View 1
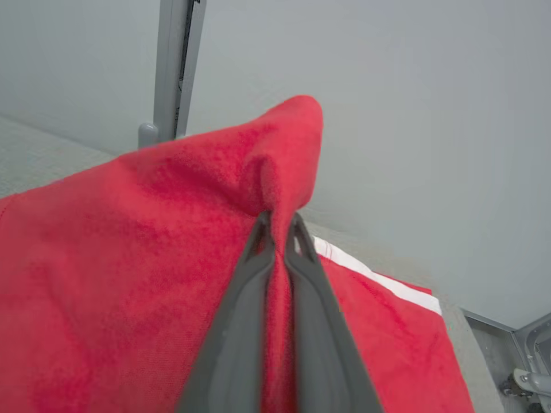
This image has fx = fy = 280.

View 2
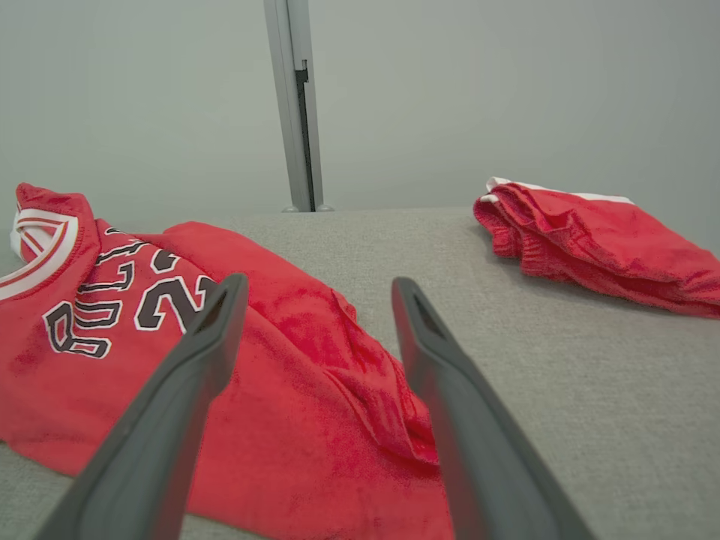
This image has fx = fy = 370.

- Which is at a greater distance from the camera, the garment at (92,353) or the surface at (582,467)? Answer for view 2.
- Looks like the garment at (92,353).
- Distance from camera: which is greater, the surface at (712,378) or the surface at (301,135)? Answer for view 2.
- The surface at (301,135), I'd say.
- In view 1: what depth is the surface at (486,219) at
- 58.2 cm, roughly.
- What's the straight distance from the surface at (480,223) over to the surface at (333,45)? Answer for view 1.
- Around 49.1 cm, point to point.
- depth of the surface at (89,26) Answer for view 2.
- Looks like 55.5 cm.
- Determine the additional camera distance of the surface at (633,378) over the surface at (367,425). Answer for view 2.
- The surface at (633,378) sits 5.0 cm further back.
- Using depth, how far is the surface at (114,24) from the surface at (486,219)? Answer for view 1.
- I'd say 78.8 cm.
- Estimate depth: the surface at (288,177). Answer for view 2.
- Somewhere near 70.6 cm.
